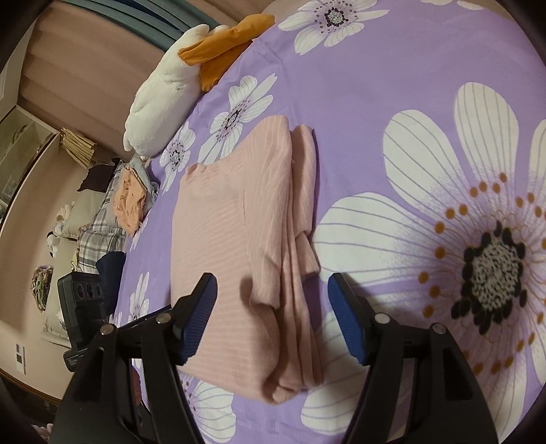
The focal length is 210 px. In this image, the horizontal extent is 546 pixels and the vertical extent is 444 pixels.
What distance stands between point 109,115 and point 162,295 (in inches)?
66.25

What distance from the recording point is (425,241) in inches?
3.56

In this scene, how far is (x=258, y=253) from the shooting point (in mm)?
129

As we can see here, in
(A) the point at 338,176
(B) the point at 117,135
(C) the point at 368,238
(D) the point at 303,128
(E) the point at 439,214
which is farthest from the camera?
(B) the point at 117,135

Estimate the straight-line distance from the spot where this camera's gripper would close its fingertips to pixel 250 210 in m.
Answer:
0.057

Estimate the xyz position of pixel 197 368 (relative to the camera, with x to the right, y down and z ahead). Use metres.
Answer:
(-0.065, 0.124, 0.138)

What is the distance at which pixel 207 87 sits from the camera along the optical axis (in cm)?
46.8

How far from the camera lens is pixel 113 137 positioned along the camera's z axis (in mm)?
1273

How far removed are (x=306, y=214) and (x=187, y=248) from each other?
5.32 inches

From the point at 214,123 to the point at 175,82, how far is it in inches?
7.17

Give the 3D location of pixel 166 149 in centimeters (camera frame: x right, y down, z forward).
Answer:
(-37.8, -25.7, 62.9)

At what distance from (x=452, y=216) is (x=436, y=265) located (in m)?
0.029

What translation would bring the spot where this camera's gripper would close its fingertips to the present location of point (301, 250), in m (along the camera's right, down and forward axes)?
(0.017, -0.019, 0.007)

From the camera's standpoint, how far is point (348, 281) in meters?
0.113

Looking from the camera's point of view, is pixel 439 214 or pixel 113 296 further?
pixel 113 296

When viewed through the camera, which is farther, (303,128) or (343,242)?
(303,128)

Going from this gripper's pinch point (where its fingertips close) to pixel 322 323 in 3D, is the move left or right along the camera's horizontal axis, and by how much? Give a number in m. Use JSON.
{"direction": "right", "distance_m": 0.028}

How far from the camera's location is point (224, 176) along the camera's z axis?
0.707 feet

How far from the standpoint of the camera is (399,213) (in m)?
0.107

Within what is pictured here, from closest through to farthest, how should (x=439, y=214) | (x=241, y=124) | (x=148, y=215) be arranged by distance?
(x=439, y=214), (x=241, y=124), (x=148, y=215)

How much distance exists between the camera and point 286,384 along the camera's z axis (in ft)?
0.305

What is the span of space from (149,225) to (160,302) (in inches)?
14.51

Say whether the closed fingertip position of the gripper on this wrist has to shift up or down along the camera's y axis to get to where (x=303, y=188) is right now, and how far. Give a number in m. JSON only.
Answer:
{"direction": "up", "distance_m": 0.063}

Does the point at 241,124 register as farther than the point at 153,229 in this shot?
No

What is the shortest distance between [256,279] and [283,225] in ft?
0.127

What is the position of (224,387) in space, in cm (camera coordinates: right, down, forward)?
(-3.5, 11.5, 11.1)

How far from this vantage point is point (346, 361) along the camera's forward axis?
0.092m
